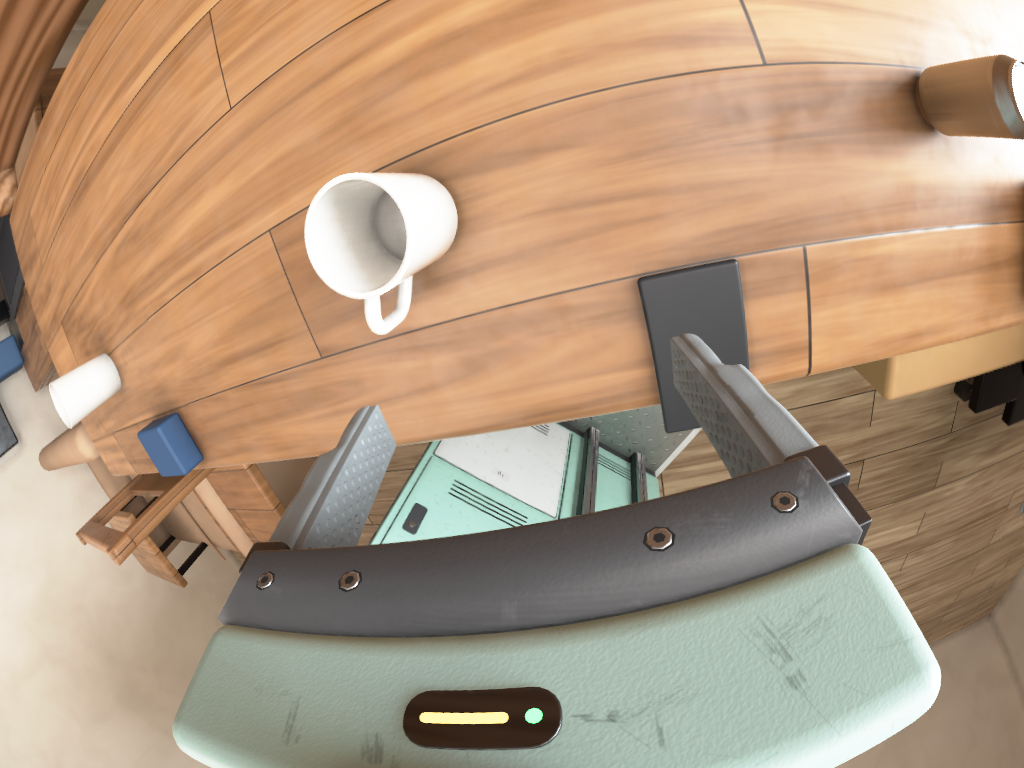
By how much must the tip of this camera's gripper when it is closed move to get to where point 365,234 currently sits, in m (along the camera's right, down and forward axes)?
(-0.120, -0.121, 0.148)

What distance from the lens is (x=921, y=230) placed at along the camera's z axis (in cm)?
21.3

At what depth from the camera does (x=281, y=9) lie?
0.23 m

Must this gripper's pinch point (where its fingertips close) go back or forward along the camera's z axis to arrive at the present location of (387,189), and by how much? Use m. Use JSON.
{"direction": "forward", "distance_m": 0.061}

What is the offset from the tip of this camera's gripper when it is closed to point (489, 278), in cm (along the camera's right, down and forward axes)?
(-2.2, -8.7, 16.9)

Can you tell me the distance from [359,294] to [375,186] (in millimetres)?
92

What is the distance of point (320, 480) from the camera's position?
0.379 ft

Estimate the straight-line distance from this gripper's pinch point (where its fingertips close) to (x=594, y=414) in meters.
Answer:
0.22

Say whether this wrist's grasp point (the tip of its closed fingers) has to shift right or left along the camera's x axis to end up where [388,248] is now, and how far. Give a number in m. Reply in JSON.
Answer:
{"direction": "left", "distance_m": 0.105}

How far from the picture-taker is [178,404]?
0.50 metres

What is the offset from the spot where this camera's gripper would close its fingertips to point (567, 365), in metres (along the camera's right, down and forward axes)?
(0.041, -0.019, 0.190)

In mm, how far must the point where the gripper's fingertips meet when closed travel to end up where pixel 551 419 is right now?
223

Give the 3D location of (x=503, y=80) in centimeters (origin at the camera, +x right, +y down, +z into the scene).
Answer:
(-0.6, -21.8, 24.7)

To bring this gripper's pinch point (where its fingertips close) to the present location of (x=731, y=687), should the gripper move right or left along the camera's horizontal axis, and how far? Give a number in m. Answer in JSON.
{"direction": "right", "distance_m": 0.019}

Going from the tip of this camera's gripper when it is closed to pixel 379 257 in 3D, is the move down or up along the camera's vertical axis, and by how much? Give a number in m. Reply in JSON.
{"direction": "up", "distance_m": 0.103}

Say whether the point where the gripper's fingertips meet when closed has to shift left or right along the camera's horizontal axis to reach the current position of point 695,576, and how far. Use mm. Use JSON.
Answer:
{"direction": "right", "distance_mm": 20}

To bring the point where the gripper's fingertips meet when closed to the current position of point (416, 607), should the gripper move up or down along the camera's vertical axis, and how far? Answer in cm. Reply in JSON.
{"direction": "down", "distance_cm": 2.9}

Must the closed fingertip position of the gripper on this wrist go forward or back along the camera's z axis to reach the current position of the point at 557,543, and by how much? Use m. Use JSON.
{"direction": "back", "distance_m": 0.092}

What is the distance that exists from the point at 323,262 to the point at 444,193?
0.330ft

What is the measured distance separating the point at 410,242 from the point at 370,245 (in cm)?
9.8
